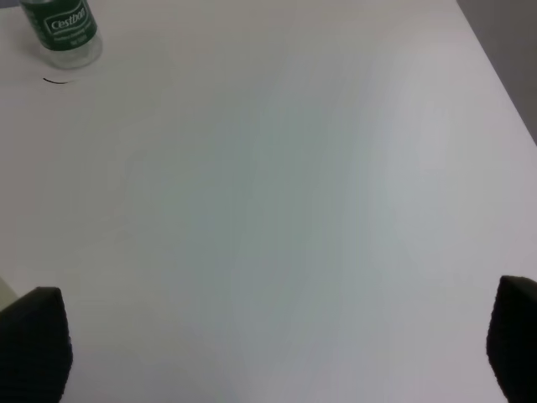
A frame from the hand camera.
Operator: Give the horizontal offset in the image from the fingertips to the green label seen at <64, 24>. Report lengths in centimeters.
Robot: About 17.1 cm left, I think.
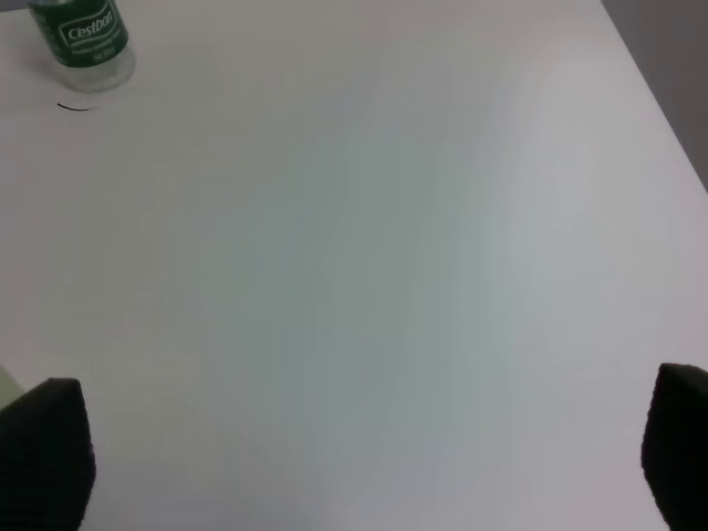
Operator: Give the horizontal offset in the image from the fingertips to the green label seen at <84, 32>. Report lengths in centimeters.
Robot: About 17.1 cm left, I think.
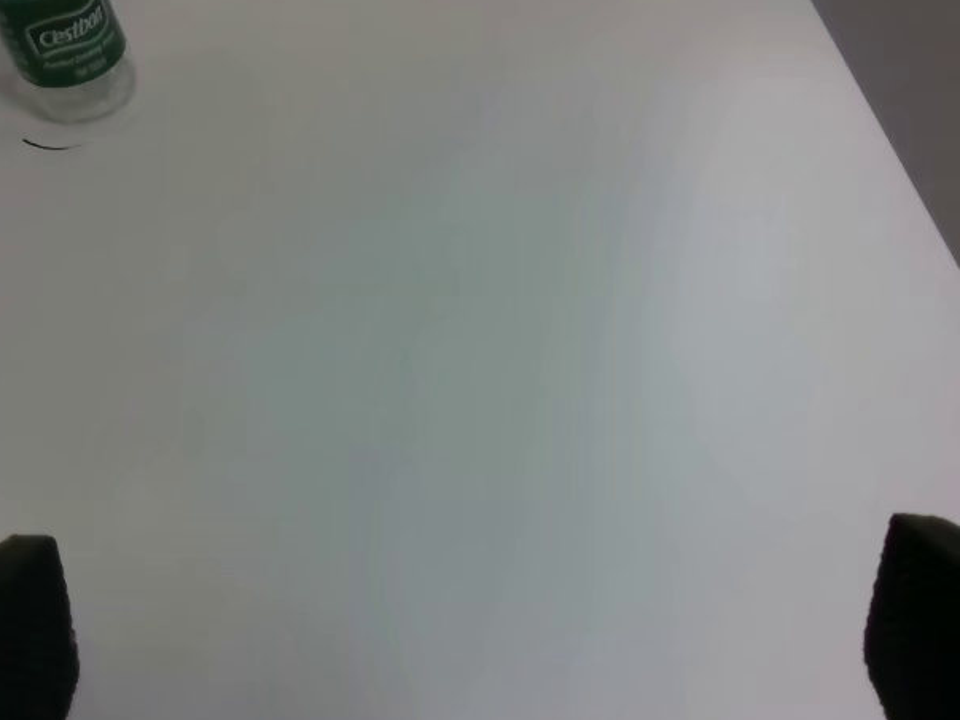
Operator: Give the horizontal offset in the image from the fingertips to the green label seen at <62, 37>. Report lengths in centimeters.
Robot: About 17.1 cm left, I think.
